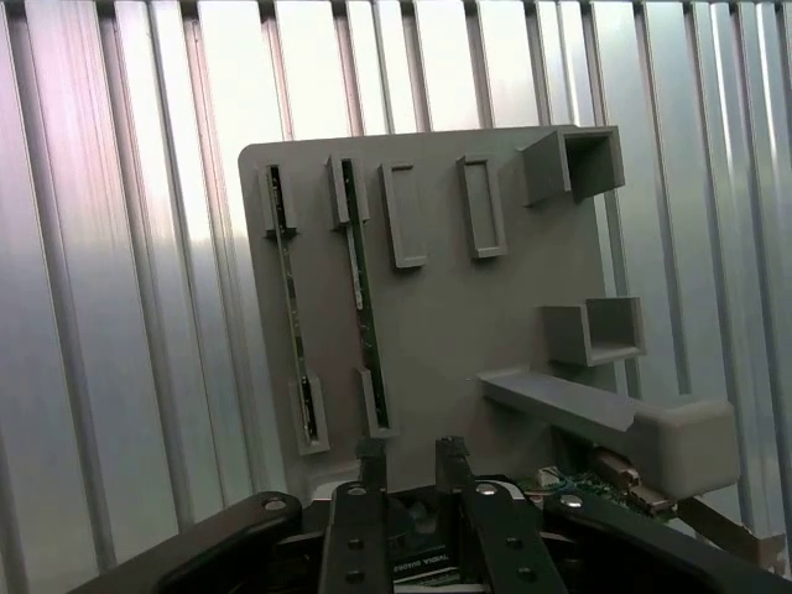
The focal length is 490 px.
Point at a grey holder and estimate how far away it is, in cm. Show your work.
Pixel: (600, 331)
Opposite edges: (545, 339), (641, 325)
Span in pixels = √((641 - 545)² + (339 - 325)²) = 97 px
True span ≈ 5.2 cm
Distance from the camera = focal length · true span / span in pixels = 490 · 5.2 / 97 = 26.3 cm
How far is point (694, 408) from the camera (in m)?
0.156
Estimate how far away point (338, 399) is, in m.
0.261
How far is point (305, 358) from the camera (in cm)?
25.3
